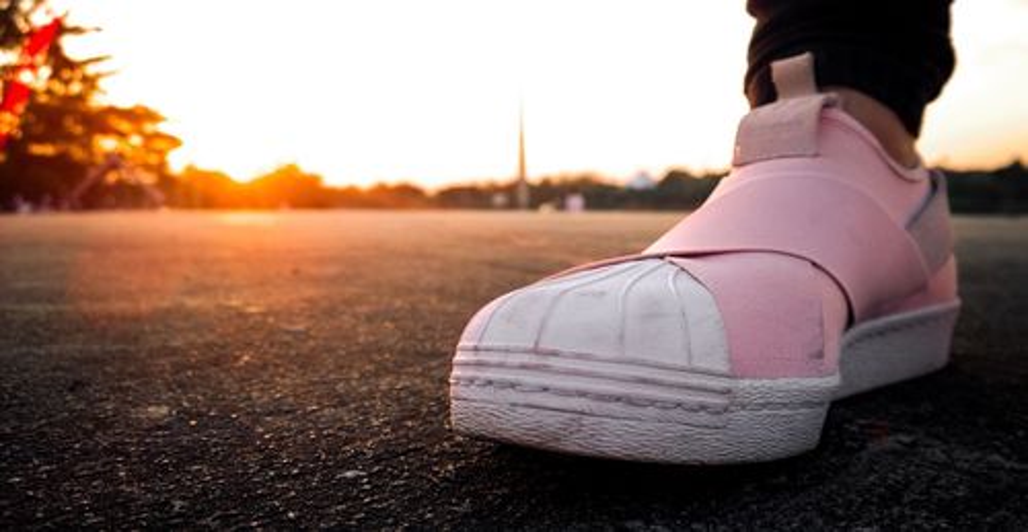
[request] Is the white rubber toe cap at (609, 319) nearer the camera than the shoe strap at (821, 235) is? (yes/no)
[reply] Yes
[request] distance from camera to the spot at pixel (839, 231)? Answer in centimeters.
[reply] 45.7 cm
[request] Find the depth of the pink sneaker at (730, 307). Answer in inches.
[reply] 15.8 in
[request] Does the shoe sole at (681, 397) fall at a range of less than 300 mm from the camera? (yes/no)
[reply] No
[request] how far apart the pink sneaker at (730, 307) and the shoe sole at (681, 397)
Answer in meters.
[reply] 0.042 m
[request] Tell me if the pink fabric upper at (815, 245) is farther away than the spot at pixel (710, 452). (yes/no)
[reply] Yes
